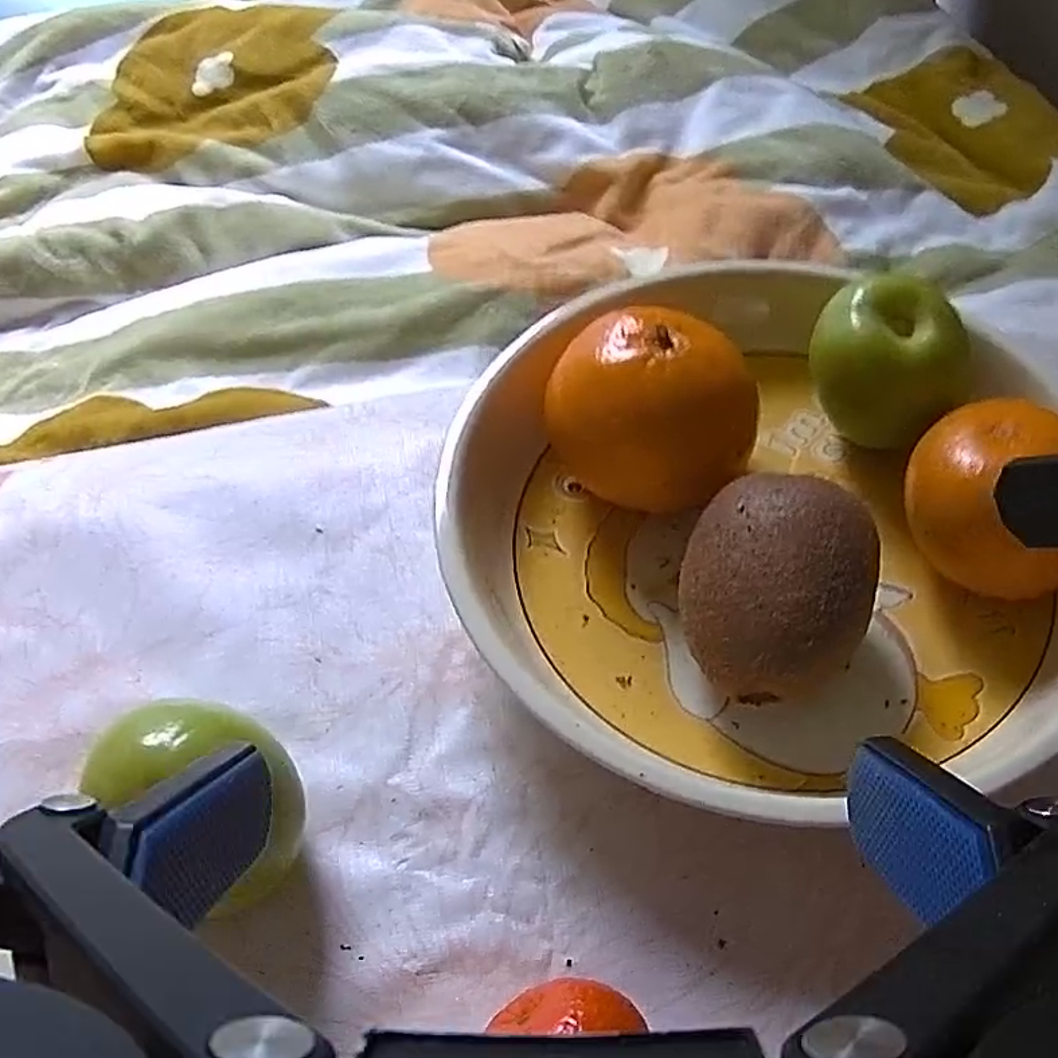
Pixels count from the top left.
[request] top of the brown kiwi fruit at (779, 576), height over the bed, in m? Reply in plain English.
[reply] It reaches 0.05 meters.
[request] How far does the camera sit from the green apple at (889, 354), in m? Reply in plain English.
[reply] Looks like 0.28 meters.
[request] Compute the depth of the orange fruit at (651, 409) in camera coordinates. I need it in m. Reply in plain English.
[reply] Around 0.27 meters.
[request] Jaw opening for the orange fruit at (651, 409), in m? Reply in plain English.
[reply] I'd estimate 0.06 meters.
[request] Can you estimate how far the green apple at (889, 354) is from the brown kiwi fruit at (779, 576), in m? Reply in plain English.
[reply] Somewhere around 0.09 meters.
